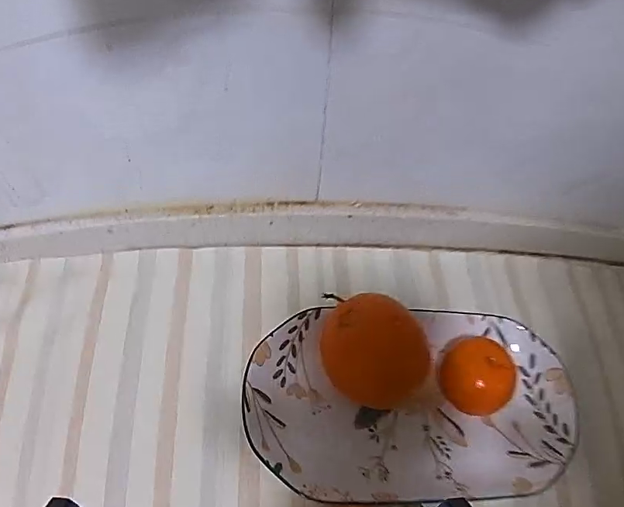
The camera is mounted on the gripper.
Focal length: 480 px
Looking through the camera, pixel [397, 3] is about 11 inches away.
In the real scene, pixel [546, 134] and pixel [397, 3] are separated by 7 inches, point to point.
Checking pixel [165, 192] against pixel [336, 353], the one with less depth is pixel [336, 353].
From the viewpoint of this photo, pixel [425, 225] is 18 inches away.
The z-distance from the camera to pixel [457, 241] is 18 inches.
